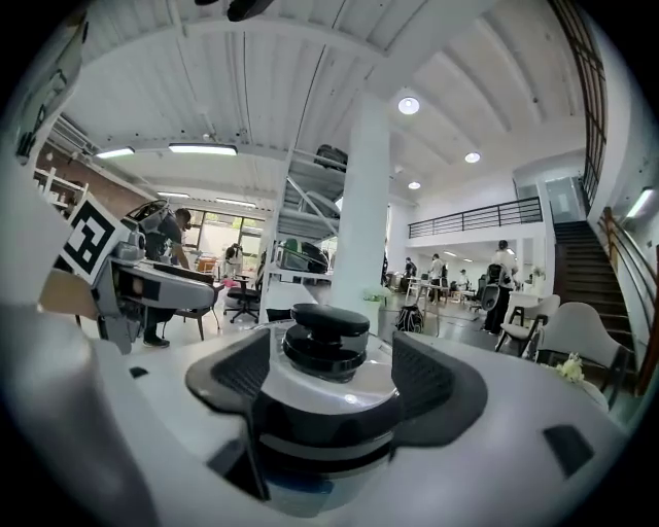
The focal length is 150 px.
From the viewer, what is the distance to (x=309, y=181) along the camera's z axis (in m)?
1.387

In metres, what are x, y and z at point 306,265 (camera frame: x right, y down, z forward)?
(-0.161, 0.051, 1.107)

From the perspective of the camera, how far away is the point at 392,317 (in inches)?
108.36

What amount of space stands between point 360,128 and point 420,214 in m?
6.837

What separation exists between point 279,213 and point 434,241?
6.552m

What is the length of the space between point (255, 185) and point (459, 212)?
22.820 ft

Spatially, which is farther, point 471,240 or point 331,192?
point 471,240

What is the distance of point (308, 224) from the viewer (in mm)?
1395

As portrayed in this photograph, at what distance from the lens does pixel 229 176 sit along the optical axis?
10.736ft

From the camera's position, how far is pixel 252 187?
12.680ft

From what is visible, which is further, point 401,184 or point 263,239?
point 401,184

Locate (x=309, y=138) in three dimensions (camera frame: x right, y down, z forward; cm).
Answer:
(-29.1, -181.1, 200.9)

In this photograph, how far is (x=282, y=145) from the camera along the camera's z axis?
2.184 metres

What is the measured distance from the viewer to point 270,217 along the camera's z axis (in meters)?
4.705

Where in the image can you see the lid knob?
[324,334]

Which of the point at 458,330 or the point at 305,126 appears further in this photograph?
the point at 458,330

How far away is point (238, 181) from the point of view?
351.7 centimetres

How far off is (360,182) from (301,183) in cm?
75.6
